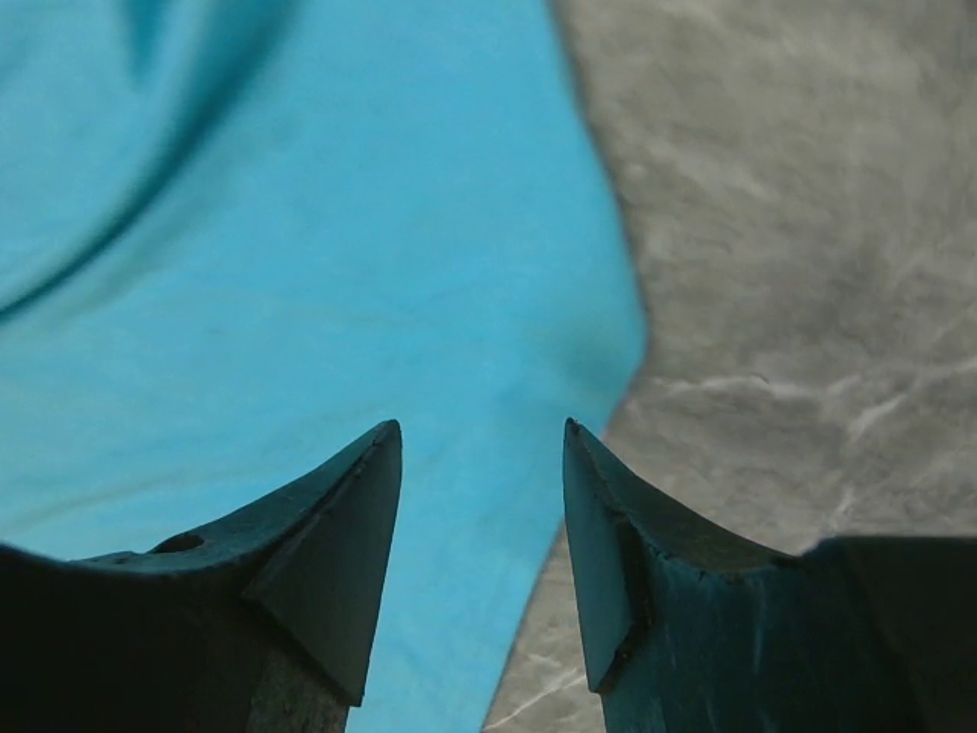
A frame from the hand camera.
fingertips → the turquoise cloth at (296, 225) (inches): 4.2
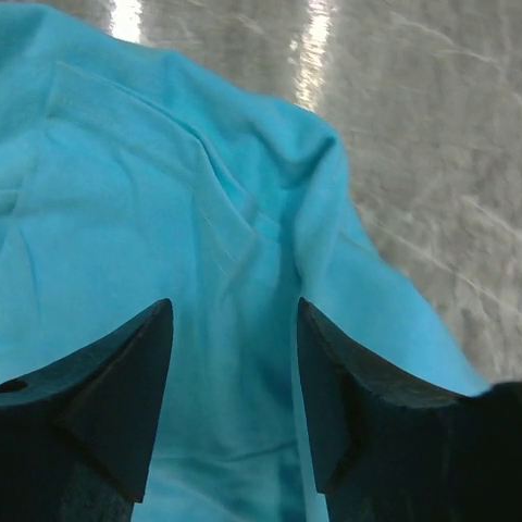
fingertips → the turquoise cloth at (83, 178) (inches): 3.0
